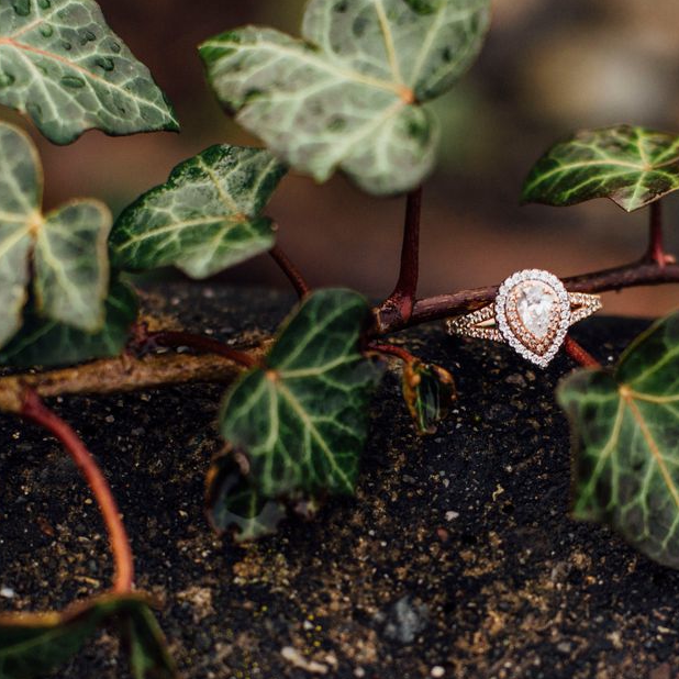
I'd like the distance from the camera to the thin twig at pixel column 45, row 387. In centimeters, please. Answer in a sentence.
The distance from the camera to the thin twig at pixel column 45, row 387 is 21.9 cm.

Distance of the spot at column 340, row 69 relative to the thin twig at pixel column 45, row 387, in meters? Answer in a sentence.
The real-world distance between the thin twig at pixel column 45, row 387 and the spot at column 340, row 69 is approximately 0.052 m.

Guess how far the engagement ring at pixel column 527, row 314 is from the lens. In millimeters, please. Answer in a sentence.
The distance between the lens and the engagement ring at pixel column 527, row 314 is 231 mm.

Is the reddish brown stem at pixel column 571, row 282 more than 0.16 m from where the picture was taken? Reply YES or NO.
YES.

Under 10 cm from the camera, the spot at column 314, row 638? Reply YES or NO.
NO.

